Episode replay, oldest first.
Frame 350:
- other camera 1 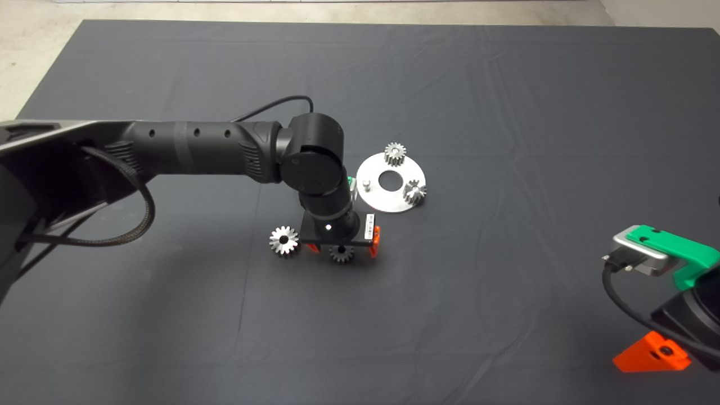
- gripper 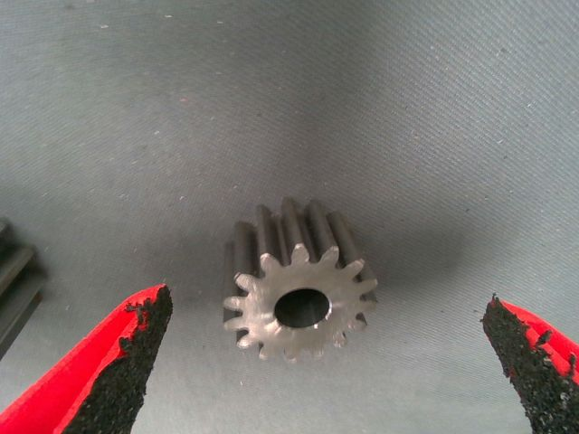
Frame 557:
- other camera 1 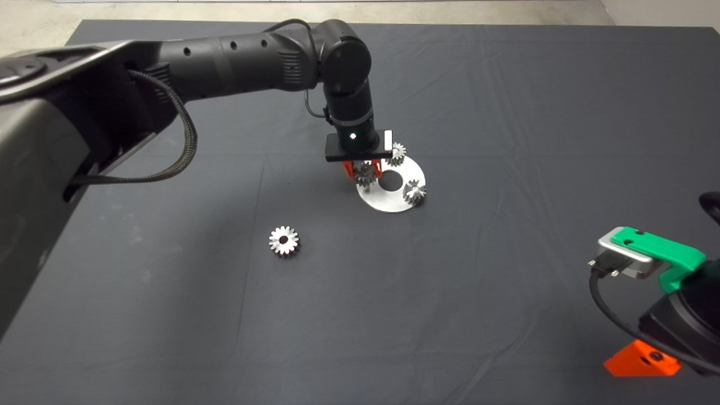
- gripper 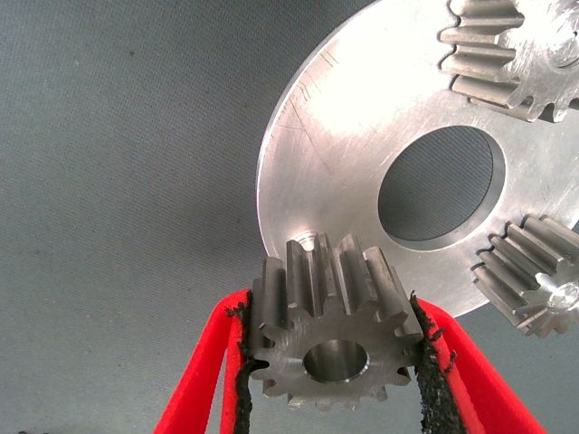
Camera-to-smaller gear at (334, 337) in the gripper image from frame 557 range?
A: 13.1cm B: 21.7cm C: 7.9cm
C

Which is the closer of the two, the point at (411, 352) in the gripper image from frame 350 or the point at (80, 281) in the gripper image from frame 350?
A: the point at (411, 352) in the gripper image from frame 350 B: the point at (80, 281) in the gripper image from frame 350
B

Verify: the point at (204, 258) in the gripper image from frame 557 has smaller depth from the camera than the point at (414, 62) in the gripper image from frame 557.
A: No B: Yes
A

